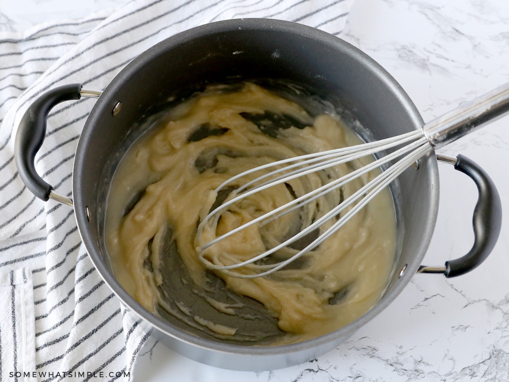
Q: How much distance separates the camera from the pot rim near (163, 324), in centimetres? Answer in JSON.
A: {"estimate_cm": 47.1}
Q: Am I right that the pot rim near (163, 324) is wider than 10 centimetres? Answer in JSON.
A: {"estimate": true}
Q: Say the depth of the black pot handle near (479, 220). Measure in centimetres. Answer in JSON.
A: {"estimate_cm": 49.6}
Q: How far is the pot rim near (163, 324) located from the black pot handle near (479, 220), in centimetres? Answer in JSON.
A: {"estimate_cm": 20.9}
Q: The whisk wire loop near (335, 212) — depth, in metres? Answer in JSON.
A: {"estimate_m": 0.532}
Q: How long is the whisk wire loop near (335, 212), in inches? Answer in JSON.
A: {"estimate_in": 6.6}
